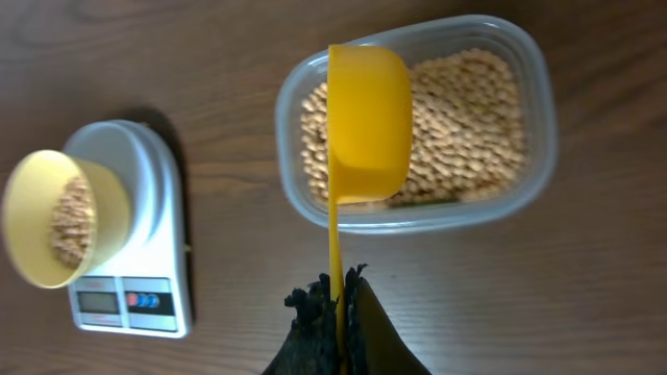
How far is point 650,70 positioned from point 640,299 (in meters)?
0.151

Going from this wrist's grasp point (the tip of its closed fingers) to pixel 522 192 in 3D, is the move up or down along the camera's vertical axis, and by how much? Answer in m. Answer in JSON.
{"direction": "up", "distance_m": 0.031}

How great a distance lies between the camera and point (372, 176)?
4.69 inches

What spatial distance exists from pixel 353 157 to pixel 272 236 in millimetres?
212

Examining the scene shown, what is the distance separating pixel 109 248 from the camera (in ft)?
0.966

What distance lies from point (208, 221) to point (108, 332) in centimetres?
18.9

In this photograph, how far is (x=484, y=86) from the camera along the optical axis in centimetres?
20.7

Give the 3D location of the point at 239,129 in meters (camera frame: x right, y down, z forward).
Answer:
(-0.087, -0.054, 0.325)

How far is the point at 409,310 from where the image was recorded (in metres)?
0.268

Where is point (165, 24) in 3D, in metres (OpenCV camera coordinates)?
(-0.177, -0.172, 0.359)

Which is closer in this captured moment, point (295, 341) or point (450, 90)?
point (295, 341)

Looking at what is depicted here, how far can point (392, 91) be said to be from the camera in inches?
4.53

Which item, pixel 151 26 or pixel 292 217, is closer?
pixel 292 217

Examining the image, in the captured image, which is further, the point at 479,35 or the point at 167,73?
the point at 167,73

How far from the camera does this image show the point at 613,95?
8.93 inches

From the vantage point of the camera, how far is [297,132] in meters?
0.232

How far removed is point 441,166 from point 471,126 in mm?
30

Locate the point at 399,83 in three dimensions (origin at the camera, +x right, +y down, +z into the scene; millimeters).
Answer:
(24, -35, 117)

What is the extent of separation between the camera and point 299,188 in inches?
8.91

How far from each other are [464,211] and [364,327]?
0.142 meters

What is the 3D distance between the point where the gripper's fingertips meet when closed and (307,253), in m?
0.206

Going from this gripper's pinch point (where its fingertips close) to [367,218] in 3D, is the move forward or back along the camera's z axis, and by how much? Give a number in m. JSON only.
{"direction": "forward", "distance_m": 0.114}

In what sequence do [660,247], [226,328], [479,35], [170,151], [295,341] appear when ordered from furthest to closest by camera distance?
1. [170,151]
2. [226,328]
3. [660,247]
4. [479,35]
5. [295,341]

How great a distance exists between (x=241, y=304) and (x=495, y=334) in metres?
0.219

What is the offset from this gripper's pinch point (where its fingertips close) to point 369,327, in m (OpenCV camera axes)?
(0.008, -0.006, -0.027)

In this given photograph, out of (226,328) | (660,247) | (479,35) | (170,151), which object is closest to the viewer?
(479,35)

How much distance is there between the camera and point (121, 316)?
349 millimetres
